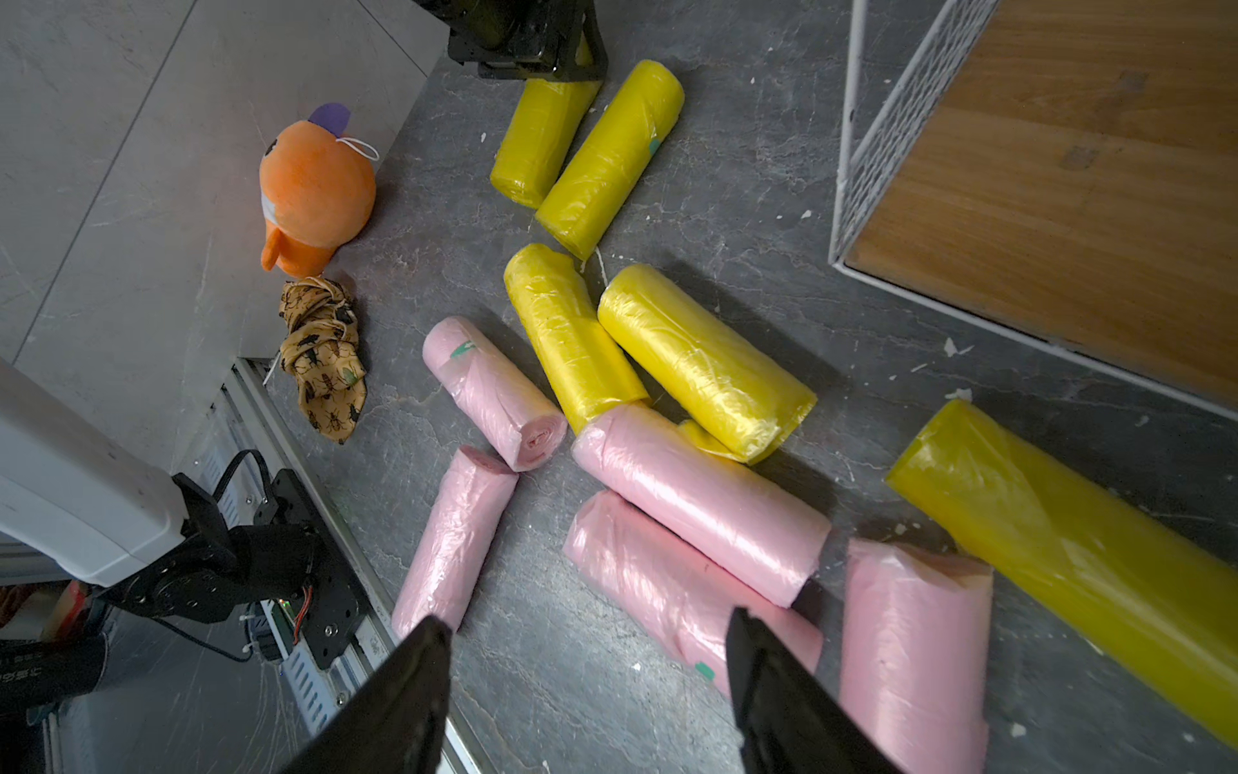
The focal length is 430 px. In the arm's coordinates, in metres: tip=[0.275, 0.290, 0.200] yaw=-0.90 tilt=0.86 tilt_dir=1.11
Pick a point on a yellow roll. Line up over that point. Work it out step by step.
Yellow roll: pixel (728, 385)
Where the gripper would land: (727, 573)
Offset right in the image ≈ 0.011 m
Offset up in the image ≈ 0.090 m
Image right, in the arm's axes = (cos(yaw), sin(yaw)) = (cos(-0.90), sin(-0.90)) = (0.622, -0.783)
Image up, in the arm's axes = (-sin(yaw), cos(yaw)) = (0.783, 0.622)
Move = offset right × image right + offset up × image up = 0.011 × (0.622, -0.783) + 0.090 × (0.783, 0.622) = (0.077, 0.047) m
Goal = tip + move = (0.275, 0.290) + (0.077, 0.047) = (0.352, 0.337) m
Distance to move = √(0.077² + 0.047²) = 0.090 m
Already lined up (within 0.02 m)? 0.090 ≥ 0.02, so no
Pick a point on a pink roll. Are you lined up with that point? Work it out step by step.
Pink roll: pixel (719, 506)
Where the gripper would land: (727, 573)
Offset right in the image ≈ 0.001 m
Offset up in the image ≈ 0.031 m
Image right, in the arm's axes = (cos(yaw), sin(yaw)) = (cos(-0.90), sin(-0.90)) = (0.622, -0.783)
Image up, in the arm's axes = (-sin(yaw), cos(yaw)) = (0.783, 0.622)
Move = offset right × image right + offset up × image up = 0.001 × (0.622, -0.783) + 0.031 × (0.783, 0.622) = (0.025, 0.018) m
Goal = tip + move = (0.275, 0.290) + (0.025, 0.018) = (0.300, 0.308) m
Distance to move = √(0.025² + 0.018²) = 0.031 m
Lined up (within 0.02 m)? 0.031 ≥ 0.02, so no
